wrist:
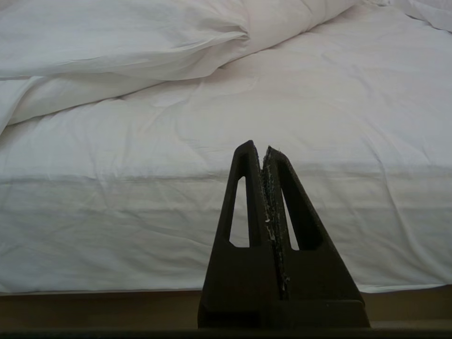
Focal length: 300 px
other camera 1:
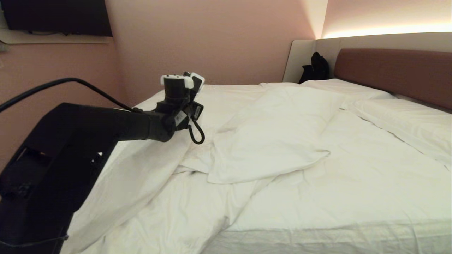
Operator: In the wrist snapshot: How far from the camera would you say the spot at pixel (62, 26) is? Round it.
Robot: 44 cm
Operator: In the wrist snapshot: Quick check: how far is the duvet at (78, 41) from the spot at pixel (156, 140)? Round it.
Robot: 17 cm
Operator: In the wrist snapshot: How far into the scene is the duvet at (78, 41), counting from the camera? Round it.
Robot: 43 cm
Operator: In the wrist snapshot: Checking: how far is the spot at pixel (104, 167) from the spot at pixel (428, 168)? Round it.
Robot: 40 cm
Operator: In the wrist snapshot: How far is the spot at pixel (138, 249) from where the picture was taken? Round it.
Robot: 45 cm
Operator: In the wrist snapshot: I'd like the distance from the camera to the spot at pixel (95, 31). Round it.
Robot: 44 cm
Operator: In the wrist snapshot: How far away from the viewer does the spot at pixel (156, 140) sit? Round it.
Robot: 41 cm
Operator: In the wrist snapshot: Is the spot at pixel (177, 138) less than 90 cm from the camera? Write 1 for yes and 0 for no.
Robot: 1
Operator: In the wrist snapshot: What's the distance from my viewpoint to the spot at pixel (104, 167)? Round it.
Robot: 39 cm
